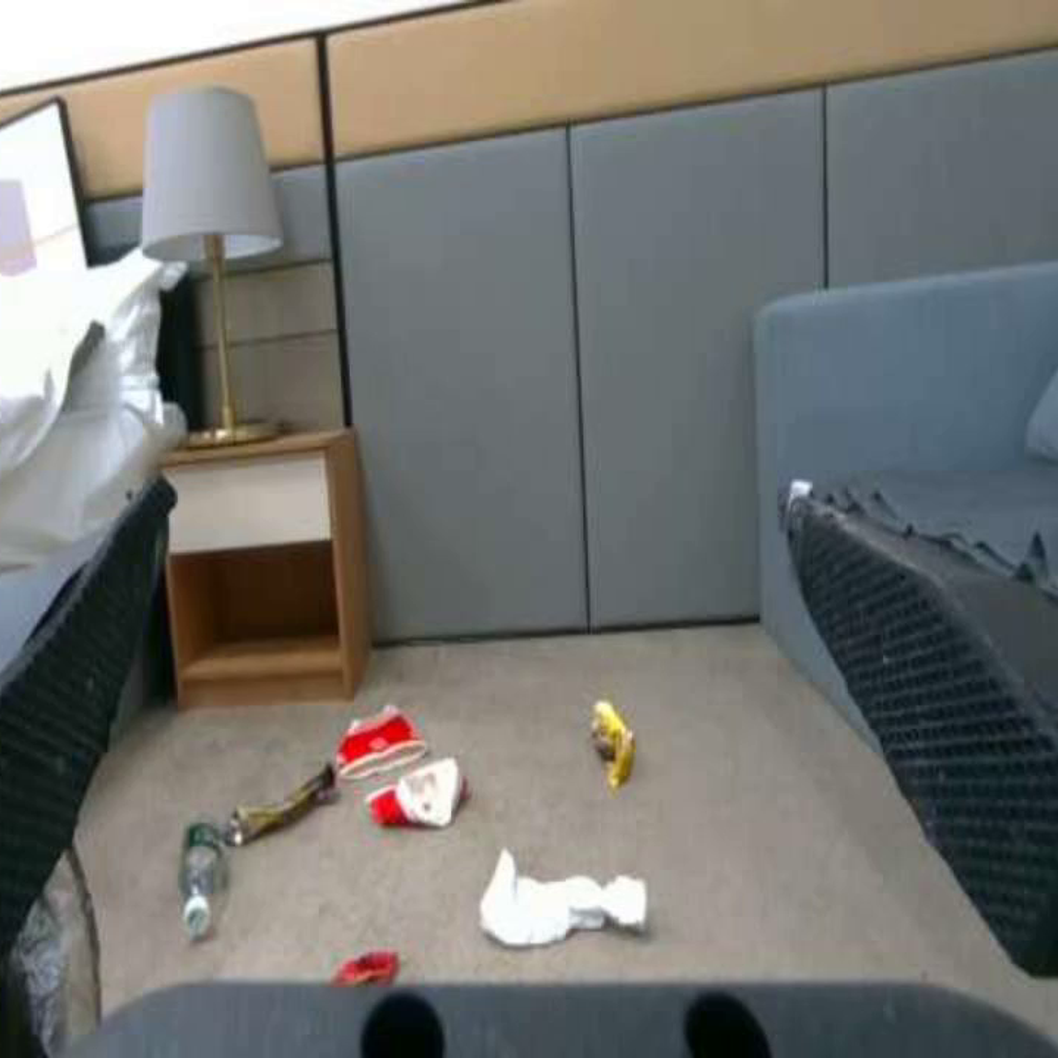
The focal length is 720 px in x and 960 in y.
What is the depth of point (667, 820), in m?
1.003
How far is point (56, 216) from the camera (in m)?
1.687
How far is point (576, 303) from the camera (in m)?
1.663
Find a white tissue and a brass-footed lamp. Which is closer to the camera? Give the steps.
White tissue: at (525, 913), depth ≈ 84.0 cm
Brass-footed lamp: at (206, 200), depth ≈ 146.3 cm
Comparison: 84.0 < 146.3
Closer: white tissue
